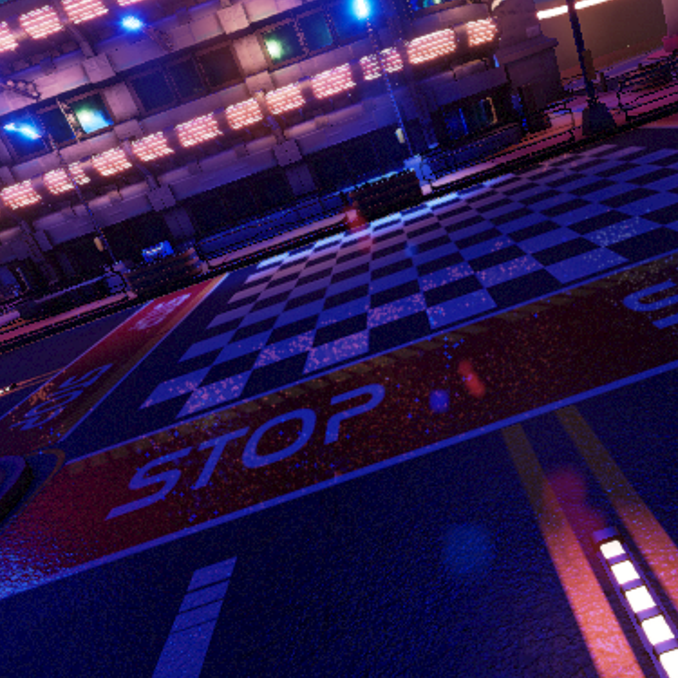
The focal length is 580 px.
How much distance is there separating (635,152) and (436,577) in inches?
517

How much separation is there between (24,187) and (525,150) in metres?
17.7

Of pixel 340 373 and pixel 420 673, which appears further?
pixel 340 373

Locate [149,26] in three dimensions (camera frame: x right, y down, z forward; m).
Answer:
(-5.91, -10.07, 19.24)

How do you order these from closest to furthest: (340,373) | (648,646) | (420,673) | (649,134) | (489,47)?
(648,646) < (420,673) < (340,373) < (649,134) < (489,47)

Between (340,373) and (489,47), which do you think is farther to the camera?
(489,47)

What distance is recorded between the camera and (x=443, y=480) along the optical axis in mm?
4491

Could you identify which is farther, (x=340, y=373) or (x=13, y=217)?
(x=13, y=217)

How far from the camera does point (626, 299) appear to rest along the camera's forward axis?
6060 mm

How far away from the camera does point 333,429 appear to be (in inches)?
238

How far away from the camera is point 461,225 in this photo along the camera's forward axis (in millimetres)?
12816

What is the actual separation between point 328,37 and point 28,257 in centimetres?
1388

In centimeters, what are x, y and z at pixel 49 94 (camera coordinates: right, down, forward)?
(-991, -863, 2169)

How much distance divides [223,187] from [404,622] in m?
21.1

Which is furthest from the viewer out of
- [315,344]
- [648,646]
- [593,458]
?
[315,344]

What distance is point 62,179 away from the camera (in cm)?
2185

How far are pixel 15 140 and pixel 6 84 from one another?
6.78ft

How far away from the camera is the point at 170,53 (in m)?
20.9

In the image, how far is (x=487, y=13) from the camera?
21.4 meters

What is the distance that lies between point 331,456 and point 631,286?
393cm

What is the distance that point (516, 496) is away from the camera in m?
3.97

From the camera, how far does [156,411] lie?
29.0 ft

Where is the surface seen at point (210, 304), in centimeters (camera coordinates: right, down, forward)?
(-306, -89, 1505)
